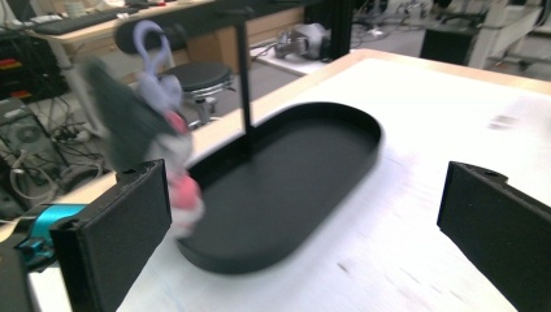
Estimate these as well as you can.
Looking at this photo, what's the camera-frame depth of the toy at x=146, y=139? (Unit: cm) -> Depth: 19.8 centimeters.
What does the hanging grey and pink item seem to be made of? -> Soft fabric or plush
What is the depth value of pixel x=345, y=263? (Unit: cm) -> Estimated at 25.0 centimeters.
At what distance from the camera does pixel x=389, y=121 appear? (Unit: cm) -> It's about 44.7 centimeters away.
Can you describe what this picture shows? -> A blurry grey, white and pink soft item hangs by a loop near a black stand with a rounded base, seen between two dark gripper fingers in a cluttered room.
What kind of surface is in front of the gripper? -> A white tabletop with a light wood edge
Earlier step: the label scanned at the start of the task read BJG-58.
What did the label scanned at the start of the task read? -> BJG-58
